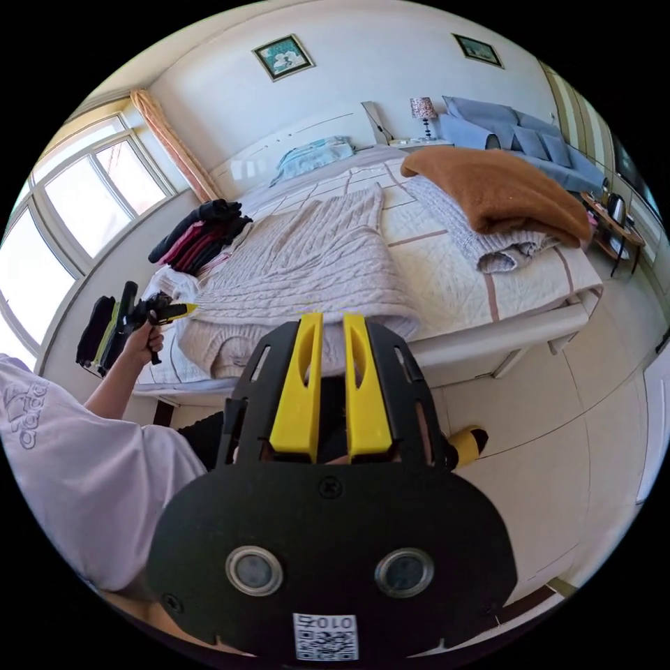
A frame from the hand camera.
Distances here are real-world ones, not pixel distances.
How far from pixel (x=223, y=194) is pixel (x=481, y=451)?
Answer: 3.036 m.
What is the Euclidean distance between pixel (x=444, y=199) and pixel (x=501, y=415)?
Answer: 0.746 m.
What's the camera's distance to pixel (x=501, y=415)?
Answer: 0.552 m.
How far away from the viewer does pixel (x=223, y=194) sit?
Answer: 1.689 m.
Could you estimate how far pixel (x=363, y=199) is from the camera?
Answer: 0.454 m.
